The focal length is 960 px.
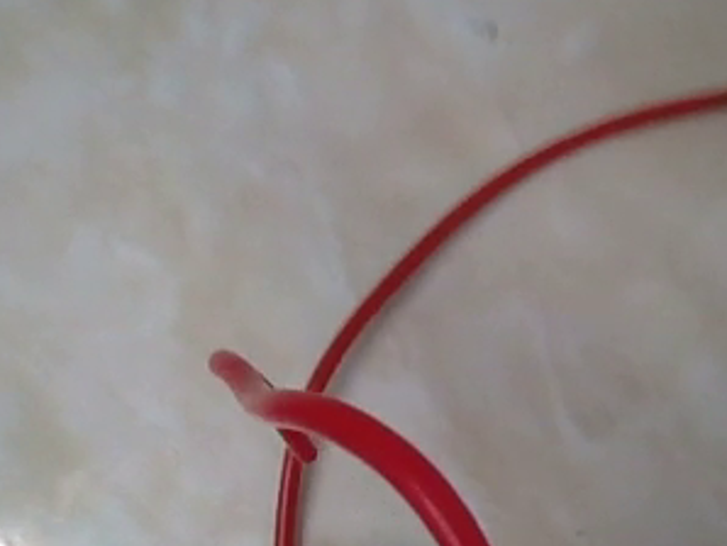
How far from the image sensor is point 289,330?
0.172 m

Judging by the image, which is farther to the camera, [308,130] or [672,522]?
[308,130]

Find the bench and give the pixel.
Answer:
(10, 154)

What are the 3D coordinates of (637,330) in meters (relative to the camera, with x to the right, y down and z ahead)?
(0.047, 0.010, 0.160)

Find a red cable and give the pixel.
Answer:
(450, 522)

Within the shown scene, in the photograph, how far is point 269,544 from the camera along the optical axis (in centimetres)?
16.1

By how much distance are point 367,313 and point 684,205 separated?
5.9 cm

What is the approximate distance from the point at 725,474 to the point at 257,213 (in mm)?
94

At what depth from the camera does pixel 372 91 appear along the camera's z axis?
182mm

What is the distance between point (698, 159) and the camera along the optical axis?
0.167m

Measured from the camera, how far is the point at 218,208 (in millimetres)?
181

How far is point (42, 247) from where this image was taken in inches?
7.31

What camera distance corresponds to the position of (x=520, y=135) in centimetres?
17.4

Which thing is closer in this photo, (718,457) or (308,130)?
(718,457)

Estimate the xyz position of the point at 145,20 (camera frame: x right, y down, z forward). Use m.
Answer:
(-0.041, -0.047, 0.196)

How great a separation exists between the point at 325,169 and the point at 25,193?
56 millimetres

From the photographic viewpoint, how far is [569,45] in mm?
178

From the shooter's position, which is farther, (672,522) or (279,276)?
(279,276)
